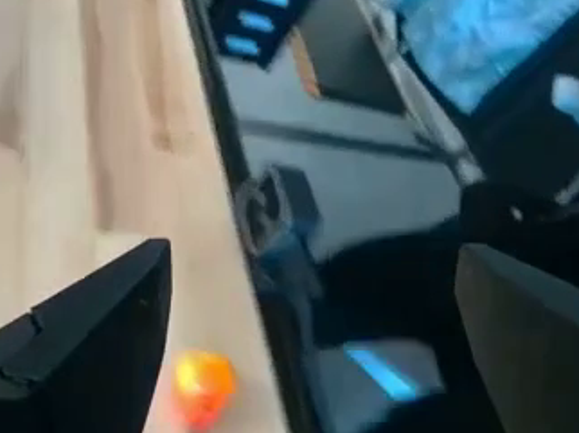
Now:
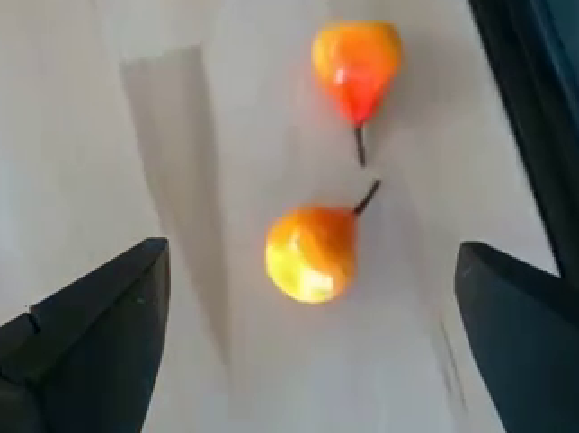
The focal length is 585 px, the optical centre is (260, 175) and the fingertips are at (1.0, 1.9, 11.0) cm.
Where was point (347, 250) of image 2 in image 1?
out of view
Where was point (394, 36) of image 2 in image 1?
[231, 368]
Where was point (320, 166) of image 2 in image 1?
out of view
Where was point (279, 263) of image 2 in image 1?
out of view
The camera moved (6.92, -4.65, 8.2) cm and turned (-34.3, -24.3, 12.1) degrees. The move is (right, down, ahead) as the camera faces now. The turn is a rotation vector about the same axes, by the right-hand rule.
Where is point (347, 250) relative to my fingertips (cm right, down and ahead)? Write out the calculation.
In image 1: out of view, so can't triangulate
Depth ≈ 18.6 cm
Right of the camera = (x - centre x) × depth / focal length = (347 - 260) × 18.6 / 585 = 2.8 cm
Down from the camera = (y - centre y) × depth / focal length = (250 - 175) × 18.6 / 585 = 2.4 cm
Offset = (right, down, depth) - fingertips = (2.8, 2.4, 18.6) - (1.0, 1.9, 11.0) = (1.8, 0.5, 7.6) cm
Between the fingers? no
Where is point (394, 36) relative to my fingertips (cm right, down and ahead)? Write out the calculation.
In image 1: (231, 368)
Lens distortion: small
Without the rotation = (231, 368) rotated by (34.3, 24.3, -12.1) degrees = (501, -23)
Shift in x = 501 - 394 = 107 px
Pixels from centre = 501 - 260 = 241 px
Depth = (focal length × move right - pixels from centre × move ahead) / shift = (585 × 6.92 - 241 × 8.2) / 107 = (4048.2 - 1976.2) / 107 = 2072 / 107 = 19.4 cm
Right of the camera = (x - centre x) × depth / focal length = (394 - 260) × 19.4 / 585 = 4.4 cm
Down from the camera = (y - centre y) × depth / focal length = (36 - 175) × 19.4 / 585 = -4.6 cm
Offset = (right, down, depth) - fingertips = (4.4, -4.6, 19.4) - (1.0, 1.9, 11.0) = (3.4, -6.5, 8.4) cm
Between the fingers? no
